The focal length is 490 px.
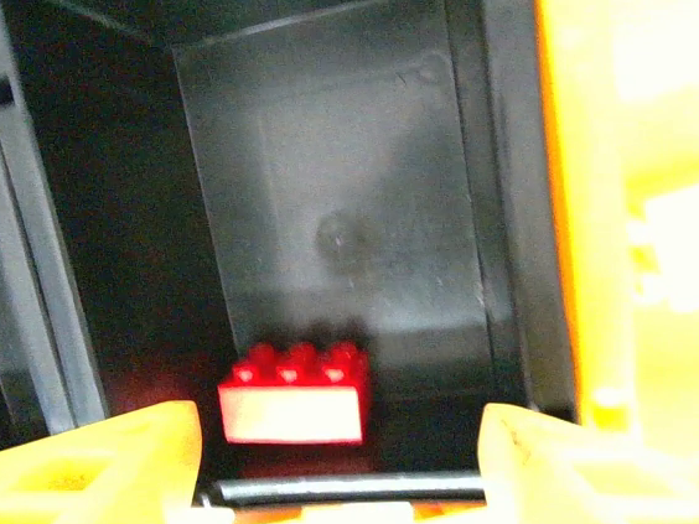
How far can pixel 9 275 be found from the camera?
0.12 m

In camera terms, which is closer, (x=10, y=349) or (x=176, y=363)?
(x=176, y=363)

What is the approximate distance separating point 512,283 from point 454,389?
0.10 metres

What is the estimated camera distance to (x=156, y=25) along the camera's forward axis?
151 mm

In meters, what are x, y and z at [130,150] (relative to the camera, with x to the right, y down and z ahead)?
(-0.066, -0.034, 0.144)

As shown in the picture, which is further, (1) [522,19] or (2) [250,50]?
(2) [250,50]

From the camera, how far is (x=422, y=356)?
0.18 meters

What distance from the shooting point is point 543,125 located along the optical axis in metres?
0.09

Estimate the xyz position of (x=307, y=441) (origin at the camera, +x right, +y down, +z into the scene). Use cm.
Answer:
(-1.4, 6.0, 16.4)

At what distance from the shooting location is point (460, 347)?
0.592 feet

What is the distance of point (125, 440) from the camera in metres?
0.07

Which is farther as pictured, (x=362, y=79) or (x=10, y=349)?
(x=10, y=349)

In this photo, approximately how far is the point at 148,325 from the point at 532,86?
11.8 cm

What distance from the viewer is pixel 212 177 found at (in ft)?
0.60

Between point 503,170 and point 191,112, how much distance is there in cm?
12.7

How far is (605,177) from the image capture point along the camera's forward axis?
9.1 cm

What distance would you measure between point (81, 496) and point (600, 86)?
0.338 ft
